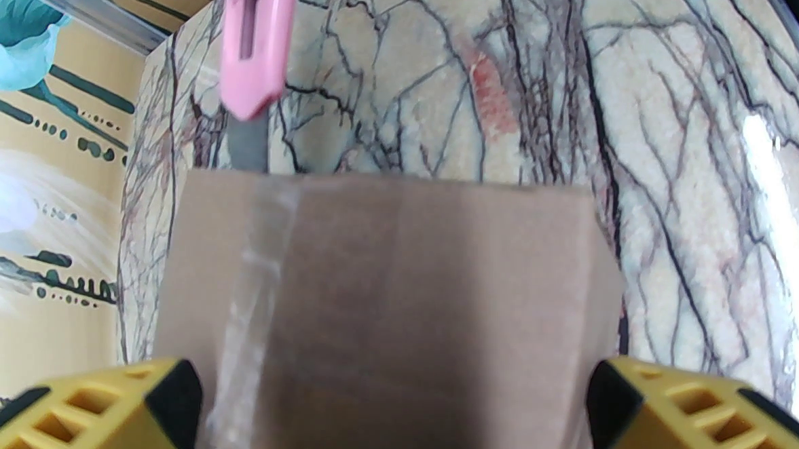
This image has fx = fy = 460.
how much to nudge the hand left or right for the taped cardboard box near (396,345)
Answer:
Just about 0.6 centimetres to the right.
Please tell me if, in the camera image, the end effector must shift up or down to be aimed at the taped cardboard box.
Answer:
Should be up.
